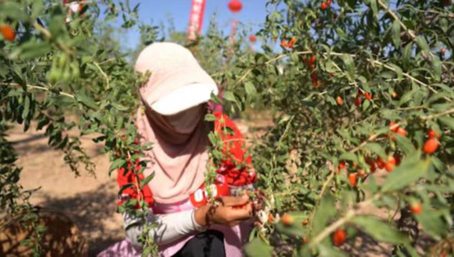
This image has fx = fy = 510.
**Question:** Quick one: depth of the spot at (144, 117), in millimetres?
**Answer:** 1590 millimetres

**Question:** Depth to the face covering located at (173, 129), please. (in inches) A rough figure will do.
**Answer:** 61 inches

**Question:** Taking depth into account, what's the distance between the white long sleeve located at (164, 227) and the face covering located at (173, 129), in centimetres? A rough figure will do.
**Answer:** 29 centimetres

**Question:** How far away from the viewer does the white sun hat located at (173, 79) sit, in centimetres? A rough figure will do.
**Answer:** 146 centimetres

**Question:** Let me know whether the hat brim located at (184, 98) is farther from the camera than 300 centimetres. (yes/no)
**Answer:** no

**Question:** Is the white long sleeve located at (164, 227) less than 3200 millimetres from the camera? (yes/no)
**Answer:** yes

